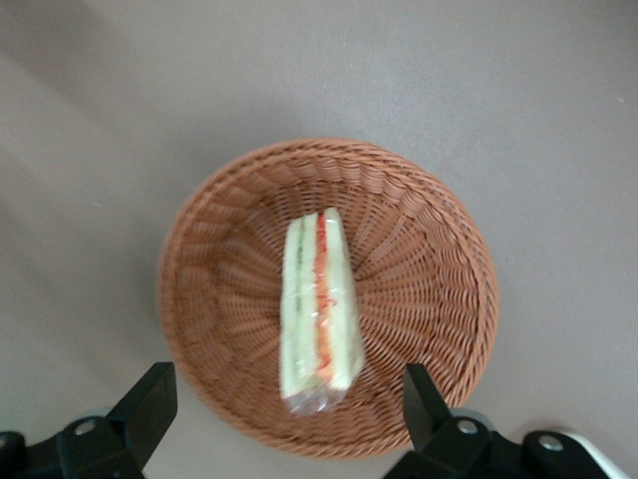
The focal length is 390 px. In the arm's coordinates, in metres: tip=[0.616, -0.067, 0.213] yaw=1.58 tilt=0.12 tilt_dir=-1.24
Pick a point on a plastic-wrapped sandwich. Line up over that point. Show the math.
Plastic-wrapped sandwich: at (319, 308)
Where the gripper would land: (324, 278)
Gap right in the image ≈ -0.002 m
Gap up in the image ≈ -0.019 m
Image right, in the arm's axes = (cos(yaw), sin(yaw)) = (cos(1.58), sin(1.58)) = (-0.009, 1.000)
Image up, in the arm's axes = (-sin(yaw), cos(yaw)) = (-1.000, -0.009)
Move = gap right × image right + gap up × image up = -0.002 × (-0.009, 1.000) + (-0.019) × (-1.000, -0.009) = (0.019, -0.002) m
Target = tip + move = (0.616, -0.067) + (0.019, -0.002) = (0.635, -0.069) m
Length of the move = √(0.019² + (-0.002)²) = 0.019 m
Lined up before moving (within 0.02 m)? 0.019 < 0.02, so yes
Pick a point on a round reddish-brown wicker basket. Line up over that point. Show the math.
Round reddish-brown wicker basket: at (429, 258)
Where the gripper would land: (324, 278)
Gap right in the image ≈ 0.088 m
Gap up in the image ≈ 0.000 m
Image right, in the arm's axes = (cos(yaw), sin(yaw)) = (cos(1.58), sin(1.58)) = (-0.009, 1.000)
Image up, in the arm's axes = (-sin(yaw), cos(yaw)) = (-1.000, -0.009)
Move = gap right × image right + gap up × image up = 0.088 × (-0.009, 1.000) + 0.000 × (-1.000, -0.009) = (-0.001, 0.088) m
Target = tip + move = (0.616, -0.067) + (-0.001, 0.088) = (0.615, 0.021) m
Length of the move = √((-0.001)² + 0.088²) = 0.088 m
Lined up before moving (within 0.02 m)? 0.088 ≥ 0.02, so no
